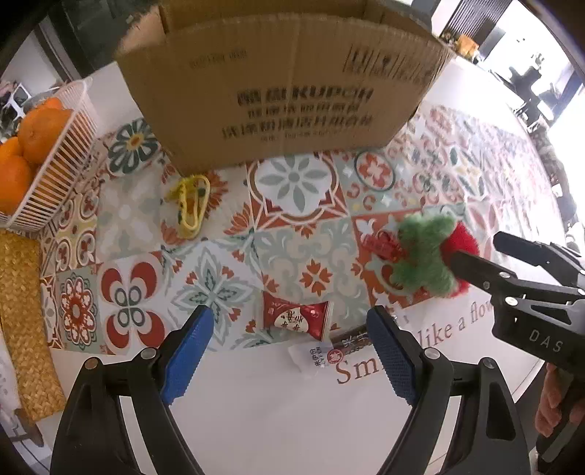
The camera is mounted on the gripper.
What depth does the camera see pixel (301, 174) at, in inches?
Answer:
8.5 in, roughly.
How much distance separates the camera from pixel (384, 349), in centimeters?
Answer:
It's 8.9 cm away.
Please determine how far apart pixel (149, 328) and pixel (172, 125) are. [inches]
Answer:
About 6.9 in.
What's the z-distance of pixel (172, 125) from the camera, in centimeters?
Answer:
Roughly 12.8 cm from the viewpoint.
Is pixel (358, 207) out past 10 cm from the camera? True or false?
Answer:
true
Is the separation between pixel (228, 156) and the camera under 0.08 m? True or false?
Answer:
false
